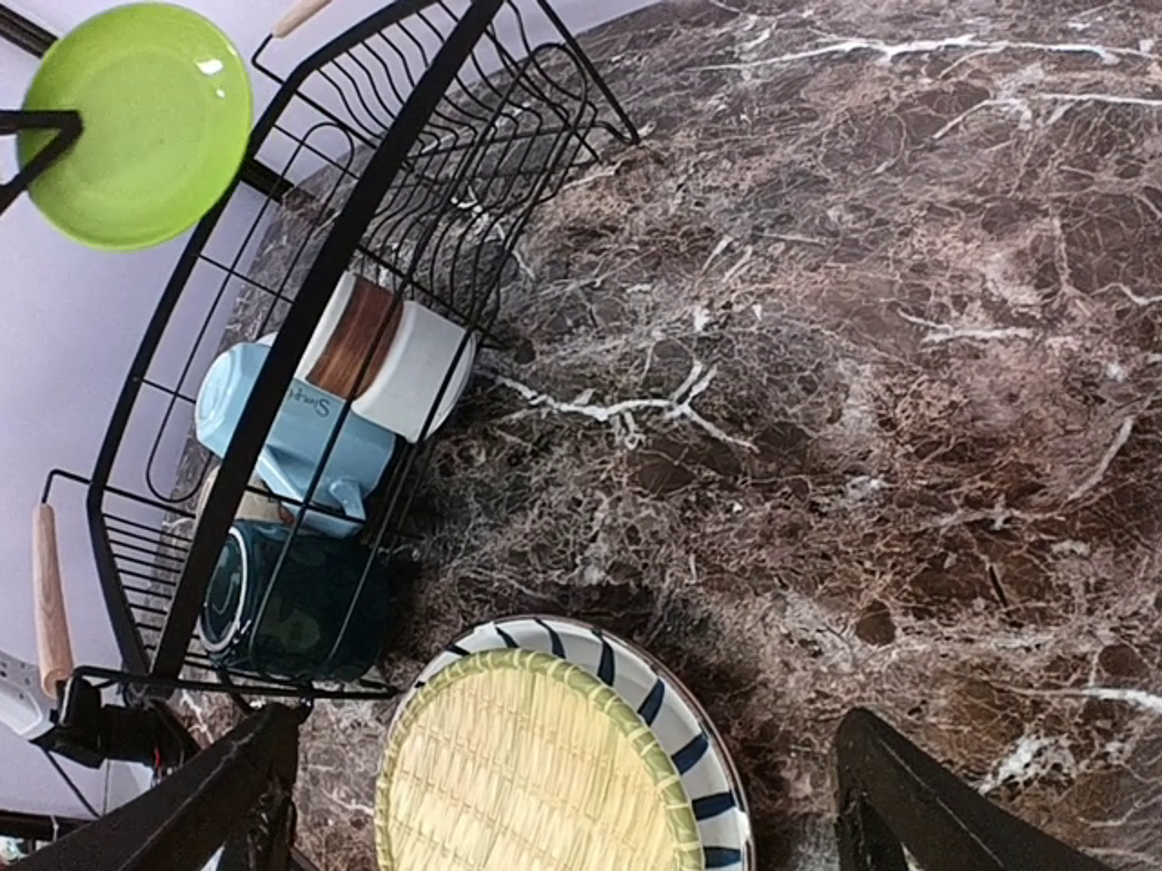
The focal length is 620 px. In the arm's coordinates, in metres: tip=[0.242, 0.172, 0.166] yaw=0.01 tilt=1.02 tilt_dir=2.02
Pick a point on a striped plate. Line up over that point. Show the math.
Striped plate: pixel (650, 690)
Spot straight below the gripper: (805, 713)
Error right in the image ~ -0.054 m
Error up in the image ~ 0.015 m
Image right, in the arm's axes = (cos(yaw), sin(yaw)) = (cos(0.01), sin(0.01)) = (1.000, 0.010)
Image up, in the arm's axes = (-sin(yaw), cos(yaw)) = (-0.010, 1.000)
Move = error right * image right + error up * image up = -0.054 * (1.000, 0.010) + 0.015 * (-0.010, 1.000) = (-0.054, 0.014) m
Target = tip + move = (0.242, 0.172) + (-0.054, 0.014) = (0.188, 0.186) m
Length of the move = sqrt((-0.054)**2 + 0.014**2) = 0.056 m
Lined up to begin with (within 0.02 m)? 0.056 >= 0.02, so no
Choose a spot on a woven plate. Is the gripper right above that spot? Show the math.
Woven plate: pixel (518, 763)
Spot straight below the gripper: (805, 713)
Error right in the image ~ -0.114 m
Error up in the image ~ -0.017 m
Image right, in the arm's axes = (cos(yaw), sin(yaw)) = (cos(0.01), sin(0.01)) = (1.000, 0.010)
Image up, in the arm's axes = (-sin(yaw), cos(yaw)) = (-0.010, 1.000)
Move = error right * image right + error up * image up = -0.114 * (1.000, 0.010) + (-0.017) * (-0.010, 1.000) = (-0.114, -0.018) m
Target = tip + move = (0.242, 0.172) + (-0.114, -0.018) = (0.128, 0.154) m
Length of the move = sqrt((-0.114)**2 + (-0.018)**2) = 0.115 m
Lined up (within 0.02 m)? 0.115 >= 0.02, so no
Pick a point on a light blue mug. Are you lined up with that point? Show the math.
Light blue mug: pixel (309, 416)
Spot straight below the gripper: (805, 713)
Error right in the image ~ -0.229 m
Error up in the image ~ 0.160 m
Image right, in the arm's axes = (cos(yaw), sin(yaw)) = (cos(0.01), sin(0.01)) = (1.000, 0.010)
Image up, in the arm's axes = (-sin(yaw), cos(yaw)) = (-0.010, 1.000)
Move = error right * image right + error up * image up = -0.229 * (1.000, 0.010) + 0.160 * (-0.010, 1.000) = (-0.231, 0.158) m
Target = tip + move = (0.242, 0.172) + (-0.231, 0.158) = (0.011, 0.330) m
Length of the move = sqrt((-0.231)**2 + 0.158**2) = 0.280 m
Lined up (within 0.02 m)? 0.280 >= 0.02, so no
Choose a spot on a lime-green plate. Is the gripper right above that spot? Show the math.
Lime-green plate: pixel (155, 80)
Spot straight below the gripper: (805, 713)
Error right in the image ~ -0.227 m
Error up in the image ~ 0.315 m
Image right, in the arm's axes = (cos(yaw), sin(yaw)) = (cos(0.01), sin(0.01)) = (1.000, 0.010)
Image up, in the arm's axes = (-sin(yaw), cos(yaw)) = (-0.010, 1.000)
Move = error right * image right + error up * image up = -0.227 * (1.000, 0.010) + 0.315 * (-0.010, 1.000) = (-0.230, 0.313) m
Target = tip + move = (0.242, 0.172) + (-0.230, 0.313) = (0.012, 0.485) m
Length of the move = sqrt((-0.230)**2 + 0.313**2) = 0.388 m
Lined up (within 0.02 m)? 0.388 >= 0.02, so no
